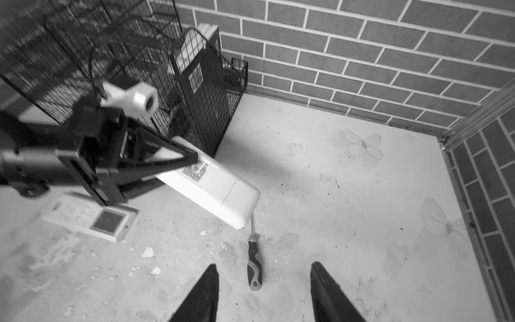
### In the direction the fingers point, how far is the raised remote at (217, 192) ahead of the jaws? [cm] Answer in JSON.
{"estimate_cm": 10.9}

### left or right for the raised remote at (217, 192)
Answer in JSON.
{"estimate": "left"}

